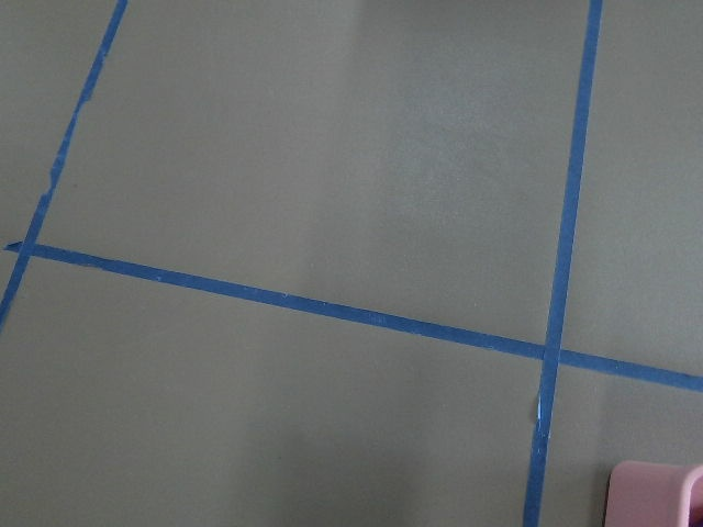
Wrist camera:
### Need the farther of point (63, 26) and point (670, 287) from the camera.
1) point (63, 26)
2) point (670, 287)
1) point (63, 26)

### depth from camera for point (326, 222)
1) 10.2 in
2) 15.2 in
2) 15.2 in

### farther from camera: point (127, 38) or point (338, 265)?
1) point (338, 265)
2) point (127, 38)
2) point (127, 38)

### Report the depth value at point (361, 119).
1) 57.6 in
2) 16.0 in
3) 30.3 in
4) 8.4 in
2) 16.0 in

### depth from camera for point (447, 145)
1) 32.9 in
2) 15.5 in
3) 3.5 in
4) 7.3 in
2) 15.5 in

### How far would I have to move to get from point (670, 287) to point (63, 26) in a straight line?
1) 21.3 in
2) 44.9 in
1) 21.3 in

